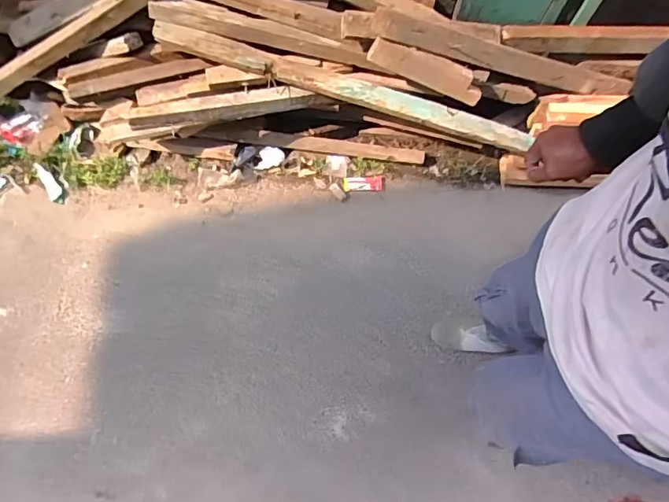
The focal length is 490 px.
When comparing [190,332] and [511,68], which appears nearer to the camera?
[511,68]

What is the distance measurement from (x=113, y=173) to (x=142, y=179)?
0.286ft

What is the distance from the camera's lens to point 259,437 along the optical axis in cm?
134.4

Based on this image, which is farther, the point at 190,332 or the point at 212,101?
the point at 190,332

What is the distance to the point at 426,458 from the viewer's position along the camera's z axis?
1.353 metres

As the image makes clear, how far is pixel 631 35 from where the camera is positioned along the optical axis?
1.279 m

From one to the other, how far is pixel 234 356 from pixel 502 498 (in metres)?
0.849

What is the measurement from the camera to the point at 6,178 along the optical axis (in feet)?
4.964

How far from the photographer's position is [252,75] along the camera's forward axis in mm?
1265

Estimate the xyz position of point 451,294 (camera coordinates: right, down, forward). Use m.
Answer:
(0.344, 0.128, 1.432)

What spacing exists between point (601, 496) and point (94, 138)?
183.8cm

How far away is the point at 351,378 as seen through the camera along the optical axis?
4.544ft

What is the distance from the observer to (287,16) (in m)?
1.232

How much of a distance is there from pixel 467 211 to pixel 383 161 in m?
0.296

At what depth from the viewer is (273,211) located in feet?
4.904

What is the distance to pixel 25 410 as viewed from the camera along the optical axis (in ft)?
4.444

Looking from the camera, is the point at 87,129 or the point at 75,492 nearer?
the point at 75,492

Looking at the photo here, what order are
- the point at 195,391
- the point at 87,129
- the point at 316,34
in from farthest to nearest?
the point at 87,129 → the point at 195,391 → the point at 316,34

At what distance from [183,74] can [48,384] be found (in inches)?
37.47

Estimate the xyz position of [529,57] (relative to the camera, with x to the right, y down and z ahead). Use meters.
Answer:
(0.513, -0.511, 1.283)

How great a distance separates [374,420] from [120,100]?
1167 mm

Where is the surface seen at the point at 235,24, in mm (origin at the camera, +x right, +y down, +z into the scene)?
(-247, -566, 1217)

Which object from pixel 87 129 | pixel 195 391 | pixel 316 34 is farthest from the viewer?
pixel 87 129
